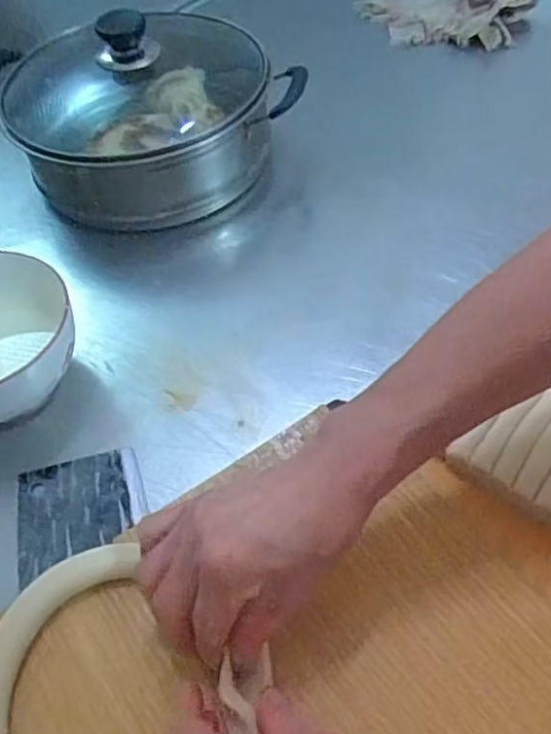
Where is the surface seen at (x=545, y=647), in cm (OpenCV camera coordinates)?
(15.1, 15.7, 34.6)

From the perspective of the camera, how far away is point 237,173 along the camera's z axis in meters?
0.61

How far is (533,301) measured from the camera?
30.2 cm

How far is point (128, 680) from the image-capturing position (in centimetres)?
34.4

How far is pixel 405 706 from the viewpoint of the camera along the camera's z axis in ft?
1.09

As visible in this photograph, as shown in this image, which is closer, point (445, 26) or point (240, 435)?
point (240, 435)

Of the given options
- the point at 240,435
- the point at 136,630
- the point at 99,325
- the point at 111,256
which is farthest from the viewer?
the point at 111,256

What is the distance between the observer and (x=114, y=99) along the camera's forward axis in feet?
2.33

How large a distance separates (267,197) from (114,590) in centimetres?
41.0

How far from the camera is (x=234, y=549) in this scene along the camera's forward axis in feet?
0.94

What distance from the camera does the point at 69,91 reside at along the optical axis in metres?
0.70

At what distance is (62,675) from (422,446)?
23.0 centimetres

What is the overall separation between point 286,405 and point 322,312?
0.10 m

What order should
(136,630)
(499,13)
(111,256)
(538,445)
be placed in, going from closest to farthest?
(136,630) → (538,445) → (111,256) → (499,13)

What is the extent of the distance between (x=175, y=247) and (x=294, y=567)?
37.6 centimetres

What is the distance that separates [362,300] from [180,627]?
1.064 feet

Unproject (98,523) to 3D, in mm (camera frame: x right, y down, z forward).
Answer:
(-116, 104, 417)

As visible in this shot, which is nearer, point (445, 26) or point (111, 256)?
point (111, 256)

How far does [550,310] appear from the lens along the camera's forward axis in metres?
0.30

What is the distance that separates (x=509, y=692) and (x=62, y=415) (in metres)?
0.35

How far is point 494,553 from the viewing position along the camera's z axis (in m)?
0.38

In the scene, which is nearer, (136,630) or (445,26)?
(136,630)

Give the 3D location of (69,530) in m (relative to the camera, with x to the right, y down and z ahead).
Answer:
(-0.134, 0.107, 0.414)
